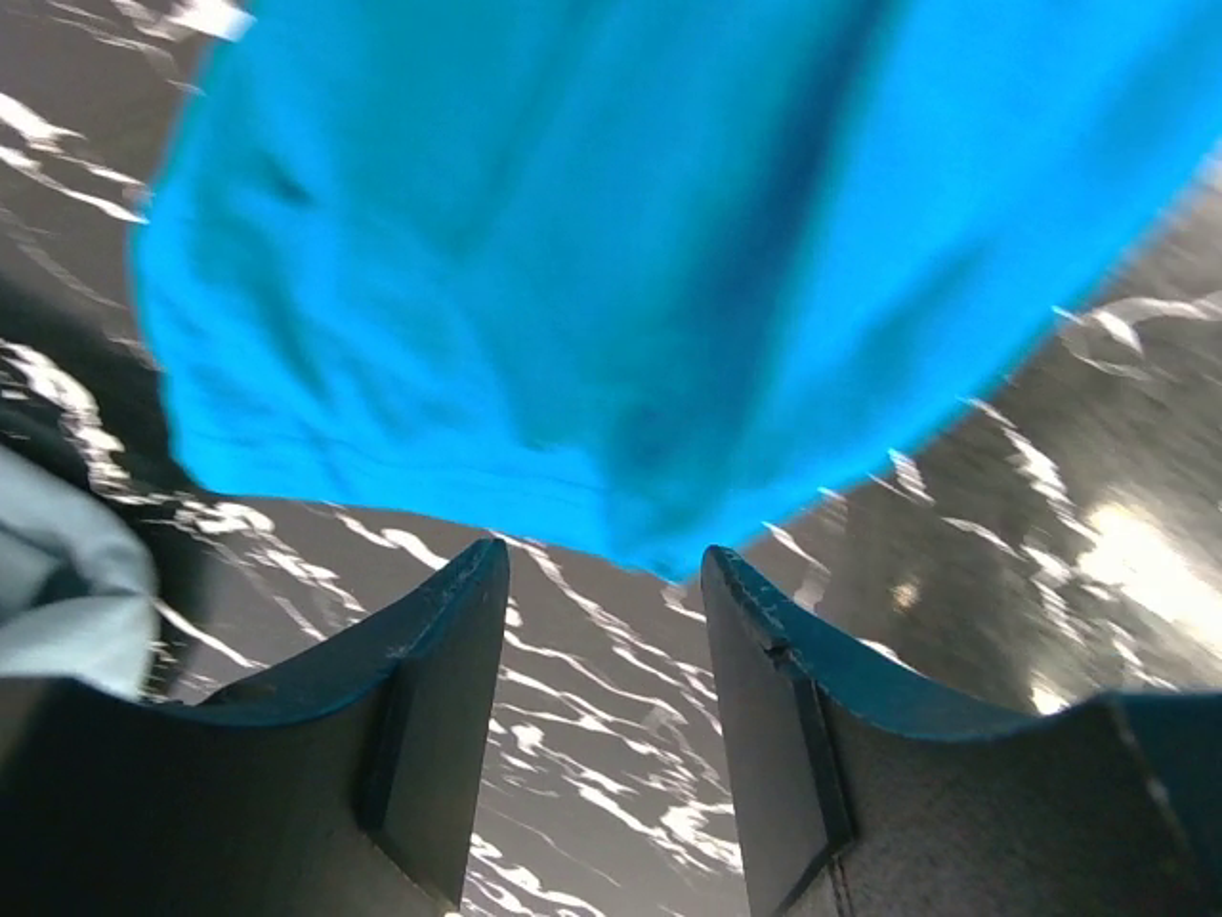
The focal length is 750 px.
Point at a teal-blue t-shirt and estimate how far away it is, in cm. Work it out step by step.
Pixel: (608, 277)
Edge pixels: (136, 289), (1087, 289)
Size in the image = 1087 − 136 = 951 px
Actual size ≈ 21.2 cm
Distance from the camera = focal length × actual size ÷ size in the image = 750 × 21.2 ÷ 951 = 16.7 cm
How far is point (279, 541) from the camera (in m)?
0.26
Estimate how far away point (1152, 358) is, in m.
0.15
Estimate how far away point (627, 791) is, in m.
0.32
